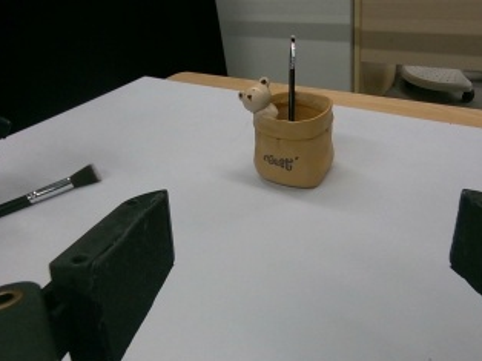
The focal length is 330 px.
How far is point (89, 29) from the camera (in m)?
1.306
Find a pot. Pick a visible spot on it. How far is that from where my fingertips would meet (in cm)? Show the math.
Where the fingertips would meet: at (307, 203), depth ≈ 11.2 cm
Pot: at (292, 140), depth ≈ 30.6 cm
Forward = object depth - fingertip depth = 30.6 - 11.2 = 19.4 cm
Right of the fingertips ≈ 0.1 cm
Down from the fingertips ≈ -4.6 cm
Distance = √(forward² + right² + down²) = √(19.4² + 0.1² + (-4.6)²) = 19.9 cm
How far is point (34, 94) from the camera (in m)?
1.189
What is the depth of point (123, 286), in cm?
7.0
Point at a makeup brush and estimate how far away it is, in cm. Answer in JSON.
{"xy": [29, 198], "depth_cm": 36.9}
